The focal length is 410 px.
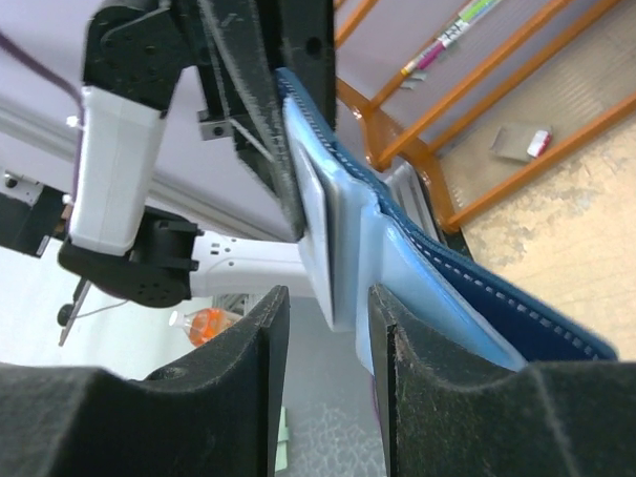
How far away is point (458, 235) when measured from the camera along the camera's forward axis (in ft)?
1.951

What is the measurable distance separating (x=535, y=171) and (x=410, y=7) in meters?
0.272

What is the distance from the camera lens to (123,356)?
2.646 m

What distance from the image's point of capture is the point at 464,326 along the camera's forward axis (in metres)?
0.114

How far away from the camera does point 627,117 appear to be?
452mm

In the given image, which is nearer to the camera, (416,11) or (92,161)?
(92,161)

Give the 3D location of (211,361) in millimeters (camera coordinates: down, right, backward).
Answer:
(24, -21, -81)

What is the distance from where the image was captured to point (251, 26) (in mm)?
172

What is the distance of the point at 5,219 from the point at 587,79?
124.0 centimetres

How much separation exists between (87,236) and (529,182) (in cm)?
51.4

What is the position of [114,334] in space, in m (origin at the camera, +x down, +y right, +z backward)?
(0.625, -1.319, -2.690)

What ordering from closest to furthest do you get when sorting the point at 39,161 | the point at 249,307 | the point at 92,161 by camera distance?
the point at 92,161, the point at 39,161, the point at 249,307

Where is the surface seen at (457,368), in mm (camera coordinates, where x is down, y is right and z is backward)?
(23, 25, -73)

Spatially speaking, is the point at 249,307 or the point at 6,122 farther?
the point at 249,307

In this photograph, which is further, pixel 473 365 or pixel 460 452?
pixel 473 365

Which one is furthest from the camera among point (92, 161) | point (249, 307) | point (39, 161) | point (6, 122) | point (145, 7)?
point (249, 307)

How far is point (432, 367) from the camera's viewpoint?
0.242 feet

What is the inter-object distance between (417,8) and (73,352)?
270.0cm

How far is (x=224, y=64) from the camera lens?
7.70 inches

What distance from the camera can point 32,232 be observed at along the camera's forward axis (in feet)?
3.490

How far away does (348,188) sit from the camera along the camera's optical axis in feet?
0.459

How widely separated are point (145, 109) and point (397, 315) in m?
0.261

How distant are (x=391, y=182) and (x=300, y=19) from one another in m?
0.619
